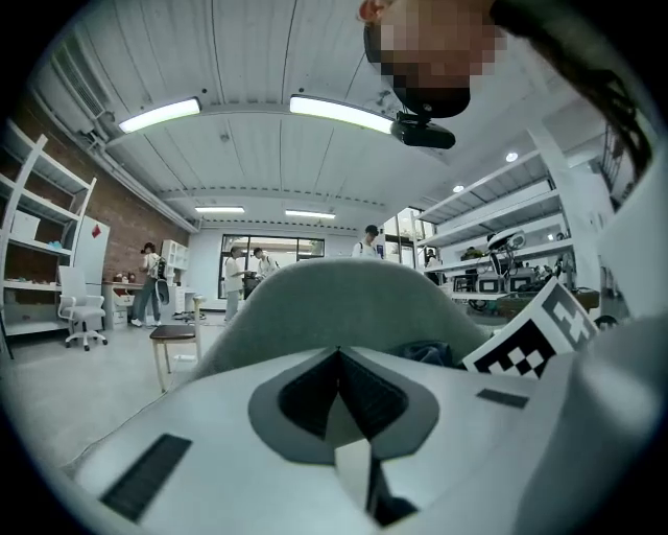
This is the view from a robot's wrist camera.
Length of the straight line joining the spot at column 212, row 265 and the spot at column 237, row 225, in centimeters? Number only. 147.9
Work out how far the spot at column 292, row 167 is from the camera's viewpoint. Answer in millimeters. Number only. 2521
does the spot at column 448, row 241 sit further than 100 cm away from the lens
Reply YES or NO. YES.
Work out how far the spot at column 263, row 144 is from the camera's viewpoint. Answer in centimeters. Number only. 193.1
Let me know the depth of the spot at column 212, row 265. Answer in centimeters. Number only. 407.8
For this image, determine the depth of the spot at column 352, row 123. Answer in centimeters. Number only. 149.8
